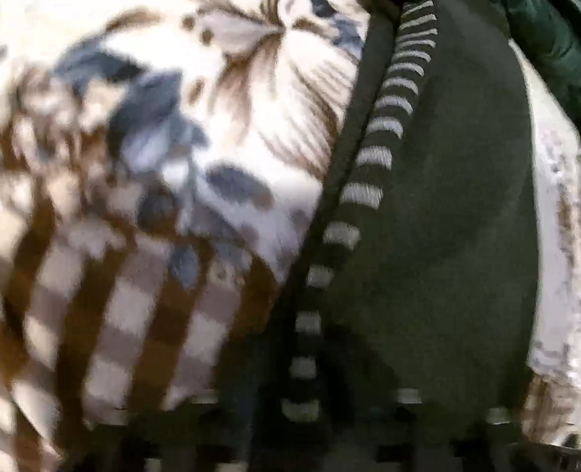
Prompt: distance from camera to the patterned blanket at [113, 200]? Round it.
Response: 0.09m.

Prompt: Can you tell how far point [143, 153] is from the camera? Round it.
Response: 0.10m.

Prompt: What's the range from the camera to point [205, 49]? Round it.
Response: 0.12m.

Prompt: Estimate the distance between the camera and point [229, 132]. Round it.
Response: 0.12m.

